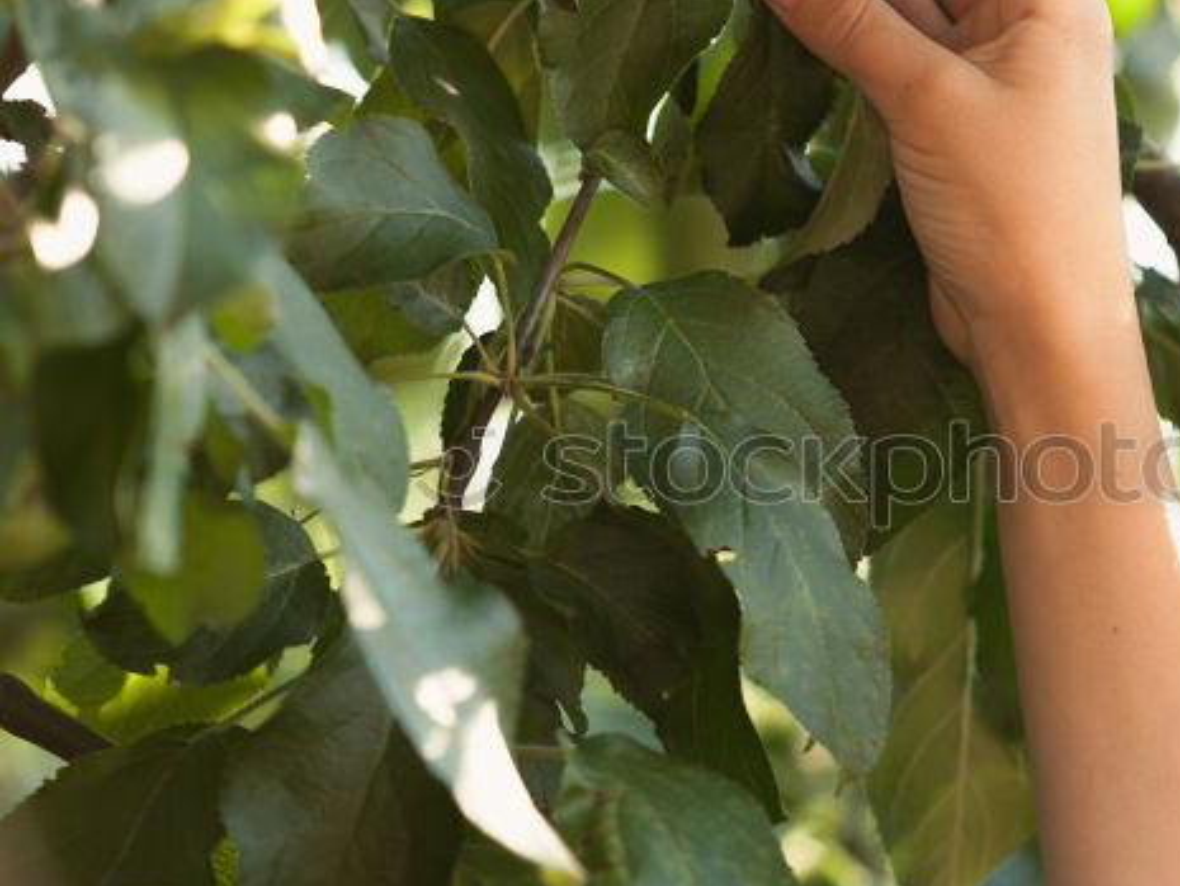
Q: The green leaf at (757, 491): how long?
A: 4.7 in
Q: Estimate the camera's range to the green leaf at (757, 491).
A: 37.9 in
